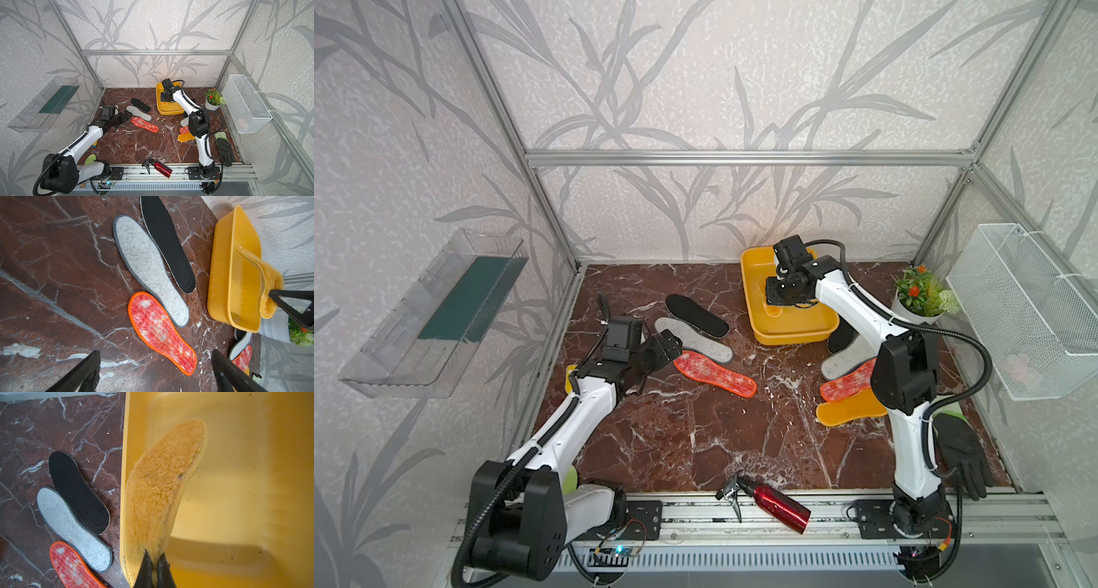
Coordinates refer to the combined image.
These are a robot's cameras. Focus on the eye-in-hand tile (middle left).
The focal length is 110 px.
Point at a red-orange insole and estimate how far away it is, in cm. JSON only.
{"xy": [161, 331], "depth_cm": 23.4}
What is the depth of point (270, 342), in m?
0.612
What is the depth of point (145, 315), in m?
0.216
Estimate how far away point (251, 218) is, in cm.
41.3
